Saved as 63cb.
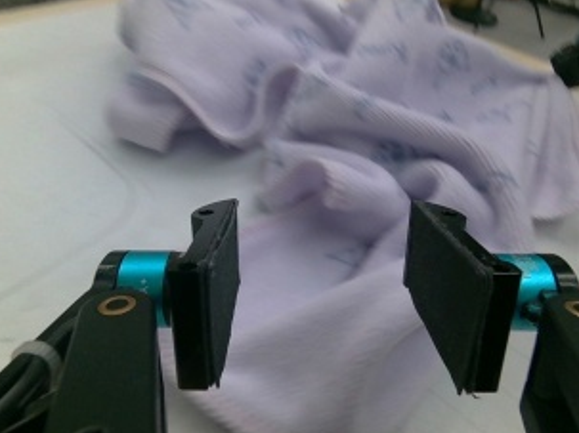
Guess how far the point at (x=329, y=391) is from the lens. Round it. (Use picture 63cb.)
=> ~13 centimetres
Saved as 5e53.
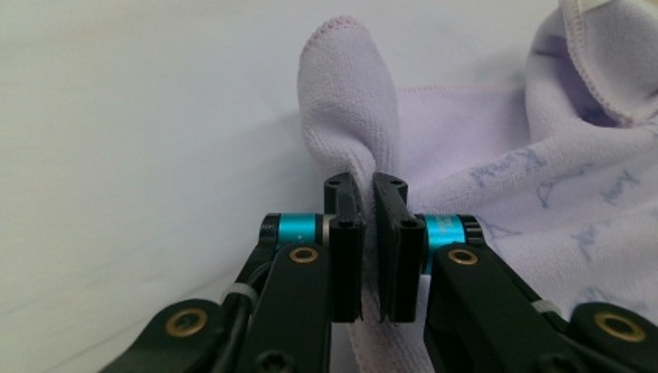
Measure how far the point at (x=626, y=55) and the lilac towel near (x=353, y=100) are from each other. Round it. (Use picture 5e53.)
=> ~15 centimetres
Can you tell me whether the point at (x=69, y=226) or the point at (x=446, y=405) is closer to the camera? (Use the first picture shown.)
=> The point at (x=446, y=405)
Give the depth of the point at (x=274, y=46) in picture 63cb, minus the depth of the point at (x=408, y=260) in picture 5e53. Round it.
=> 15 centimetres
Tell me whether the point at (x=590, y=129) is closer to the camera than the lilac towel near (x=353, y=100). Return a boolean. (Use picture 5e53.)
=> False
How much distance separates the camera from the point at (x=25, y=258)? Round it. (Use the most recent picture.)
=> ~12 centimetres
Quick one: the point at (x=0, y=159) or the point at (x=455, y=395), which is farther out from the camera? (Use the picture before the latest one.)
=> The point at (x=0, y=159)
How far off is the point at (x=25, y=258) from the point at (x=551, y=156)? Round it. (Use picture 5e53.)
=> ~20 centimetres
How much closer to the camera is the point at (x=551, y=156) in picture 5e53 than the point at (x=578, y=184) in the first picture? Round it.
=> 10 centimetres
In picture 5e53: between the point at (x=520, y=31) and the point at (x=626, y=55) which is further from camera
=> The point at (x=520, y=31)
